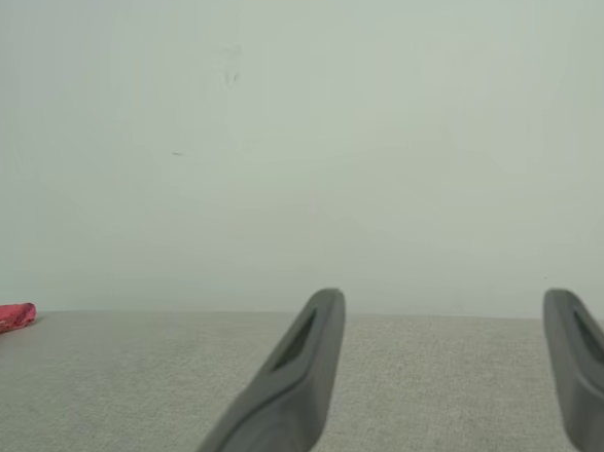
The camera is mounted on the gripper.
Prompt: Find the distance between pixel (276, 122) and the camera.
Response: 69.5 centimeters.

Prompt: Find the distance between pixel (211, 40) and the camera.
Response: 70.3 centimeters.

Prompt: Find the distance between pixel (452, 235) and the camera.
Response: 63.3 centimeters.

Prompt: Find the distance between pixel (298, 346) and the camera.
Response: 9.5 centimeters.

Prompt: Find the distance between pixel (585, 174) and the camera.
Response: 54.1 centimeters.

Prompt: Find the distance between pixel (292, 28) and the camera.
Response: 65.2 centimeters.

